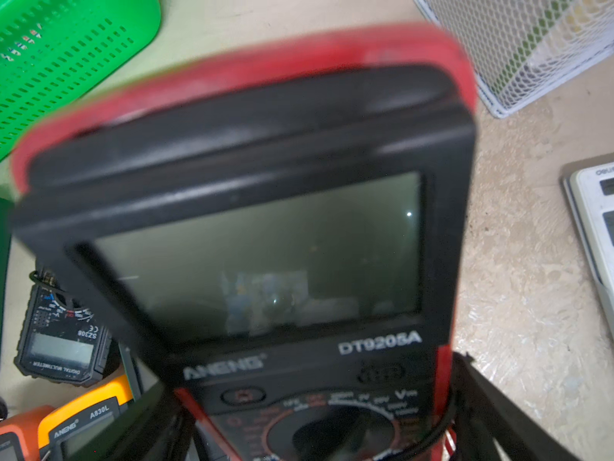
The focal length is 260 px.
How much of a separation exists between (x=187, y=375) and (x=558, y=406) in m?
0.24

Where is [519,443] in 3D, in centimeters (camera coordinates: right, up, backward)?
(5.1, -4.8, -6.0)

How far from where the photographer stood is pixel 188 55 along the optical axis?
26.9 cm

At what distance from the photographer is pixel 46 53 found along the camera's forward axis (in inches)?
9.47

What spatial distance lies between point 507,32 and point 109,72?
0.36 metres

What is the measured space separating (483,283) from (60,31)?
1.304ft

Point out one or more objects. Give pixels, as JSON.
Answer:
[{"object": "white mesh bin", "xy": [536, 52]}, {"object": "red multimeter", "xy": [257, 239]}]

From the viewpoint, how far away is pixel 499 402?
0.07 m

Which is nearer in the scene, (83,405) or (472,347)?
(472,347)

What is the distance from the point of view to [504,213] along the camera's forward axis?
19.2 centimetres

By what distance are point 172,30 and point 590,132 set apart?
0.39m

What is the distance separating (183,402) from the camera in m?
0.08

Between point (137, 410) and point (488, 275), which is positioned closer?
point (137, 410)

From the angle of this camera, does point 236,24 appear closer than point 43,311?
No

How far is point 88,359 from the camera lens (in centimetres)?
21.2

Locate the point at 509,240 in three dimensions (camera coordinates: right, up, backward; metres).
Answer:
(0.156, -0.007, -0.189)

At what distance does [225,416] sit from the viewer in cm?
8.0

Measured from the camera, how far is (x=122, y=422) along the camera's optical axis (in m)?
0.07
